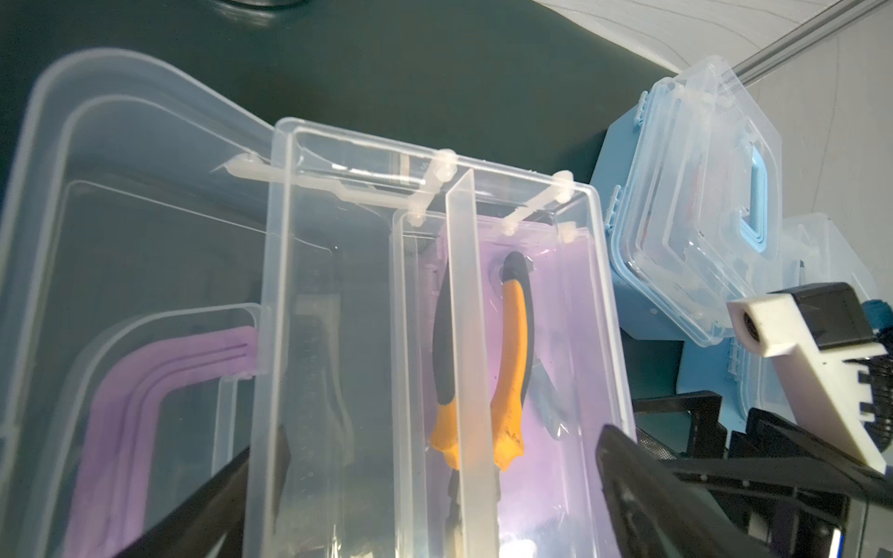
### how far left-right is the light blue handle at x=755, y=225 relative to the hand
From here, 282mm to the right.

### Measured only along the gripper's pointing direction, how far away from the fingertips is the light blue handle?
Close to 207mm.

